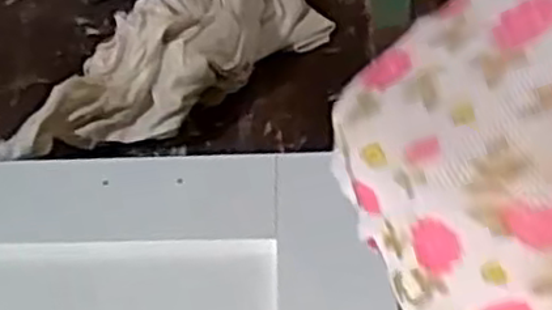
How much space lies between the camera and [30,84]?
0.515m

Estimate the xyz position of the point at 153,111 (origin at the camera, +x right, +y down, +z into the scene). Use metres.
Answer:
(-0.065, -0.023, 0.453)

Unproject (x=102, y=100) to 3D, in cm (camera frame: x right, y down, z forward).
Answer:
(-9.1, -2.9, 44.8)

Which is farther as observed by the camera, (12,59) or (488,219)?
(12,59)

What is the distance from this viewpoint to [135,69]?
466 millimetres

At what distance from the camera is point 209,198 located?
34.9 cm

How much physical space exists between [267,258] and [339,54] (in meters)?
0.224

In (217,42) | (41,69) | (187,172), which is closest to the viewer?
(187,172)

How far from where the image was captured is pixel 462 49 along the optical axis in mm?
167

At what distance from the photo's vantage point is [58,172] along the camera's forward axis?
360 mm

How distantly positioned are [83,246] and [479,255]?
217mm

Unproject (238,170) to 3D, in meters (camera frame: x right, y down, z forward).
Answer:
(-0.016, 0.007, 0.358)

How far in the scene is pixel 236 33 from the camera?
1.567 ft

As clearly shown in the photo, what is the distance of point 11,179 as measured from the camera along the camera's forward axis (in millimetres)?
358

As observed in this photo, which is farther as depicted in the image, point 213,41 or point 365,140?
point 213,41

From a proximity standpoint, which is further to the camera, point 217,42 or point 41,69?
point 41,69

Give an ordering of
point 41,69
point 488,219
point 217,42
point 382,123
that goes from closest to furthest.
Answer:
point 488,219 < point 382,123 < point 217,42 < point 41,69

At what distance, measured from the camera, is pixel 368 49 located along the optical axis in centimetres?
53.2

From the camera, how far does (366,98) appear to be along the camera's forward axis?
0.583 feet

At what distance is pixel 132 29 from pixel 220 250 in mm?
187

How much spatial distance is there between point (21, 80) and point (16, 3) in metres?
0.078

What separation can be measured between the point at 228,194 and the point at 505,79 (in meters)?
0.207

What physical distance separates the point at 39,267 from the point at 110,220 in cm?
3.3
